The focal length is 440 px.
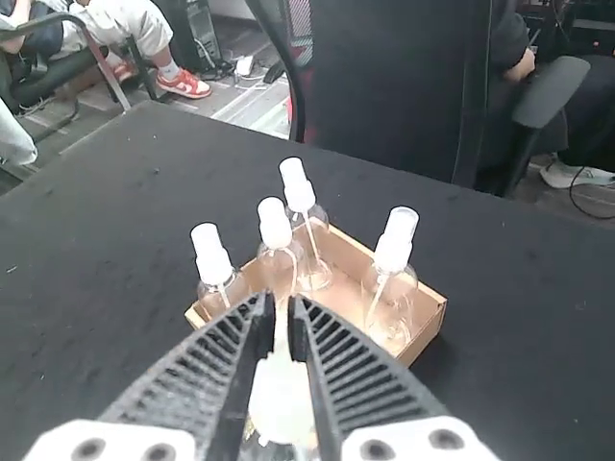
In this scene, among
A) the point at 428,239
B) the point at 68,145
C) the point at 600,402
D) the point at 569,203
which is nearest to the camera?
the point at 600,402

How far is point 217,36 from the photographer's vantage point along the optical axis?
2.247m

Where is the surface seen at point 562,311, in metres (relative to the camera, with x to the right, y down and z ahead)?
(0.220, 0.073, 0.368)

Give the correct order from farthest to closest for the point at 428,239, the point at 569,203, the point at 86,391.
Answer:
the point at 569,203, the point at 428,239, the point at 86,391

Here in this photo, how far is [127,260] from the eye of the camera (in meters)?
0.465

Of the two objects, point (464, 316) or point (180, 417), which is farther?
point (464, 316)

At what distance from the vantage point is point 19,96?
153.8 cm

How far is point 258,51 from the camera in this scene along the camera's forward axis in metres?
2.286

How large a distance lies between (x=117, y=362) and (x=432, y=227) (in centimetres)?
32.5

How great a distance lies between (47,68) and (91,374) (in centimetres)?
154.0

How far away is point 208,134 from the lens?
1.953 ft

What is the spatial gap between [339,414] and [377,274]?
229 mm

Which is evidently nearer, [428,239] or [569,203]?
[428,239]

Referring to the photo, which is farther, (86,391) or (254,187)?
(254,187)

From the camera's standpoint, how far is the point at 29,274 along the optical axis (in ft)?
1.545

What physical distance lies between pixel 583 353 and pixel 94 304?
436 millimetres

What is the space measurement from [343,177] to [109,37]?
154.7cm

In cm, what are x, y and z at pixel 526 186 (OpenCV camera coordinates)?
(70.9, -12.2, 138.3)

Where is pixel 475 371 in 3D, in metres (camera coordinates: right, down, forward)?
(0.137, 0.115, 0.345)

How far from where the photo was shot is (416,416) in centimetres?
8.4

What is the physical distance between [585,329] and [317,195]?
0.921ft

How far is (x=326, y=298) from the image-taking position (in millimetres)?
400

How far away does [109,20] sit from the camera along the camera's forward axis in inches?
63.93
